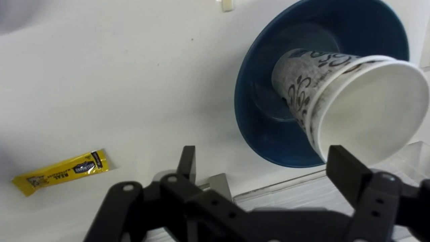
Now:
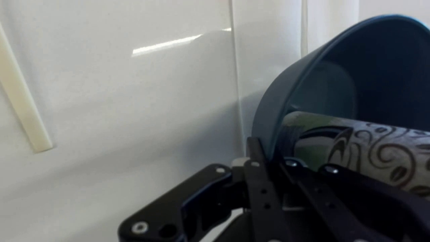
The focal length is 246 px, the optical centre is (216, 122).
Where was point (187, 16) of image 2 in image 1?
out of view
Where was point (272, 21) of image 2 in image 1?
out of view
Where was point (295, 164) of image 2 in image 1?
on the gripper
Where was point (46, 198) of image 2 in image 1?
[222, 45]
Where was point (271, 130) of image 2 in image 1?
moved
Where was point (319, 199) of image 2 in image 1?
on the gripper
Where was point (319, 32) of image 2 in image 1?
out of view
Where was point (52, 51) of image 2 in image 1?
out of view
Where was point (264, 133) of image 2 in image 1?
moved
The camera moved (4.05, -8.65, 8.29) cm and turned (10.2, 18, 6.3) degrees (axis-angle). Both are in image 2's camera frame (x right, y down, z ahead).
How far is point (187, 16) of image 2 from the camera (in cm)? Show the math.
Same point in image 1: out of view, so can't triangulate
Estimated depth ≈ 19.0 cm
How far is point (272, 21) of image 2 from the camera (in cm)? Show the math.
Same point in image 1: out of view, so can't triangulate
Estimated depth ≈ 22.6 cm
